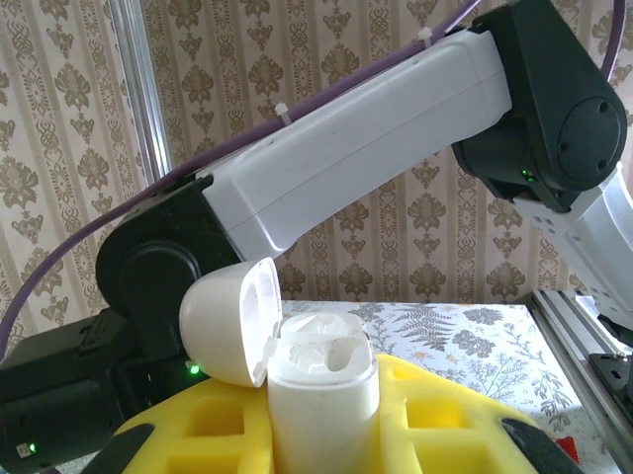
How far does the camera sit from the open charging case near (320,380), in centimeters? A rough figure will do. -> 6 cm
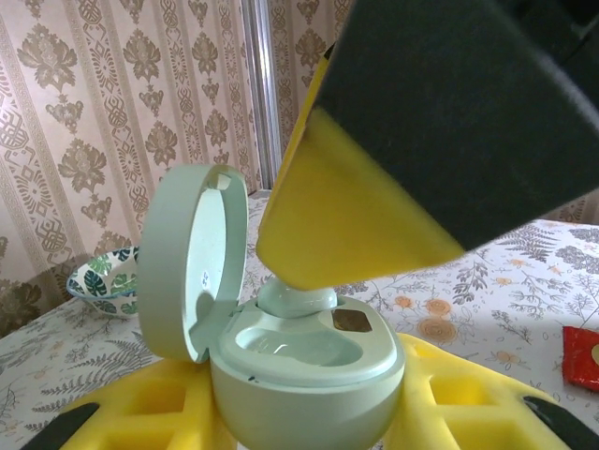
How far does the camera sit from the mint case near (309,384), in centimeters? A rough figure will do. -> 6 cm
